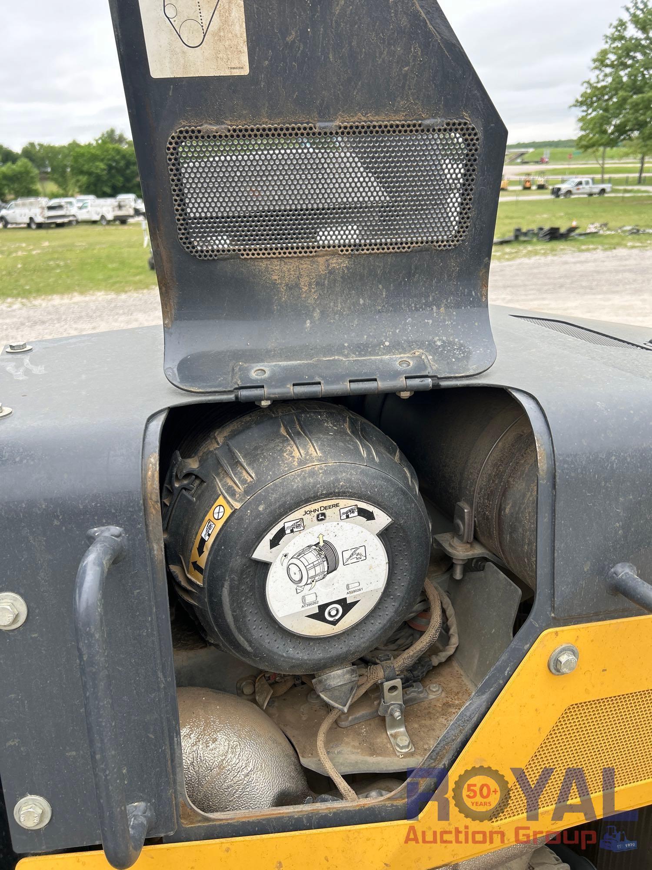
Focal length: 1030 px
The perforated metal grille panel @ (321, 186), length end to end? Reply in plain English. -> Looks like 26.5cm.
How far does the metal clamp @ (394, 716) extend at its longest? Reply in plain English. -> Around 7.7cm long.
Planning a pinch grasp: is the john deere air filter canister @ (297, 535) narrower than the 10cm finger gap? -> no
